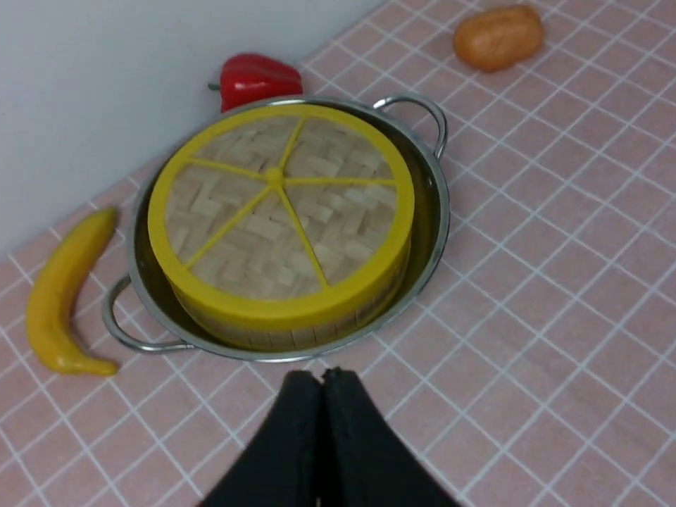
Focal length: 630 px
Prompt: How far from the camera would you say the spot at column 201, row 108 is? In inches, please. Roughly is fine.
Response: Approximately 26 inches

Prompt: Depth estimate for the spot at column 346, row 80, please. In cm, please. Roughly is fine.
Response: Approximately 69 centimeters

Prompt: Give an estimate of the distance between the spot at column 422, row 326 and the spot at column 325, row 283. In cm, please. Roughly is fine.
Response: Approximately 12 centimeters

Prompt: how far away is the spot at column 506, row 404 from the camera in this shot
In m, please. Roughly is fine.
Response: Approximately 0.49 meters

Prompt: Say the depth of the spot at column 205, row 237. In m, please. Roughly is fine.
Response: Approximately 0.47 meters

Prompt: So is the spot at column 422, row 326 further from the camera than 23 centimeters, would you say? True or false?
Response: True

